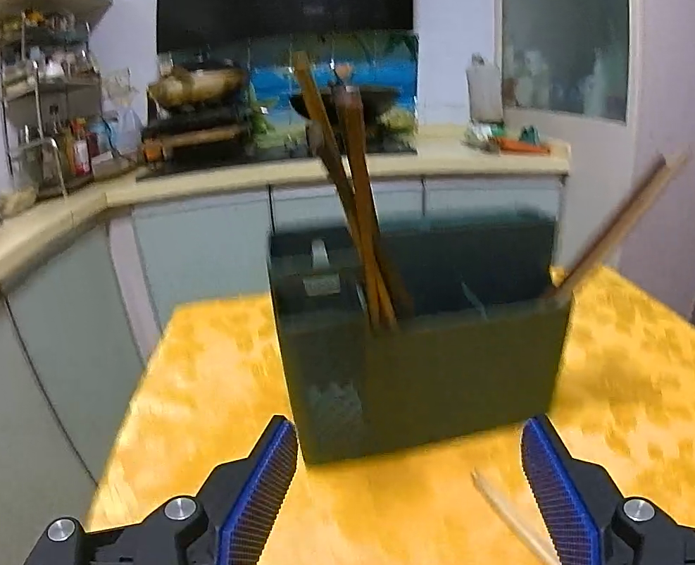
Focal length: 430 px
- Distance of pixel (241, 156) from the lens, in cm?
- That's 115 cm.
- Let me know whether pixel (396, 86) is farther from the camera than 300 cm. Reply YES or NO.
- NO
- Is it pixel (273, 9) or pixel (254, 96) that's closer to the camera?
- Going with pixel (273, 9).
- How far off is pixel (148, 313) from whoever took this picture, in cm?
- That's 111 cm.
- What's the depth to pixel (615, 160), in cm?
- Its depth is about 80 cm.
